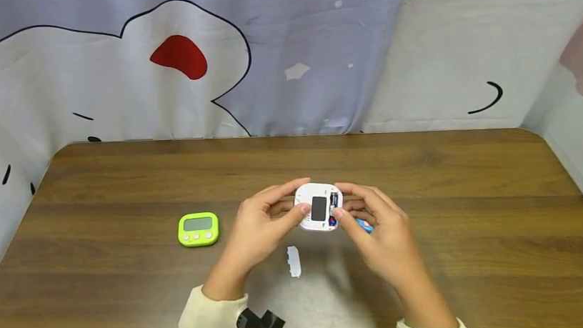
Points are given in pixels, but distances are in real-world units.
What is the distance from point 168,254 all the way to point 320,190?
30.3cm

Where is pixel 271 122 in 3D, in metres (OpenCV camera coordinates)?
(-0.041, -0.095, 0.719)

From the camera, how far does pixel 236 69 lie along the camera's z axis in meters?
0.587

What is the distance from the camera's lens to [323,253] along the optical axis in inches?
23.81

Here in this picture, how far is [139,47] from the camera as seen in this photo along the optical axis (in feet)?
1.764

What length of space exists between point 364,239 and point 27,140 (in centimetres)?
65.8

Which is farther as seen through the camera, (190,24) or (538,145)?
(538,145)

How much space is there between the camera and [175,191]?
0.675m

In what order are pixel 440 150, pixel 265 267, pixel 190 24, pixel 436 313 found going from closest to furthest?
pixel 436 313 → pixel 190 24 → pixel 265 267 → pixel 440 150

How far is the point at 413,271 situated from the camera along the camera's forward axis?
1.369 feet

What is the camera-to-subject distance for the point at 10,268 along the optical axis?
0.570 meters

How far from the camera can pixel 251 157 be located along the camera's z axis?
2.389 ft

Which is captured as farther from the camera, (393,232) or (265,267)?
(265,267)

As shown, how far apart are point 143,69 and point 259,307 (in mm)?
476

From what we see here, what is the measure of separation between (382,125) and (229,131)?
1.046ft

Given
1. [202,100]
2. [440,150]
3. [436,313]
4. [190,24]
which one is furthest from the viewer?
[440,150]

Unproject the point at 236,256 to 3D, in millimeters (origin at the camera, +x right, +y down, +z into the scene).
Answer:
(-66, 121, 424)

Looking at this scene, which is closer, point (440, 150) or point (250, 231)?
point (250, 231)

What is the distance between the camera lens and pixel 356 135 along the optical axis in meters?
0.767

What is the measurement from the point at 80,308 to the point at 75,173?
304mm

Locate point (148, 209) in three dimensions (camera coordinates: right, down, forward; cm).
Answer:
(-27.1, 9.5, 64.5)

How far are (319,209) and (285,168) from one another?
0.813 ft

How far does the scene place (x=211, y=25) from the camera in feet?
1.662
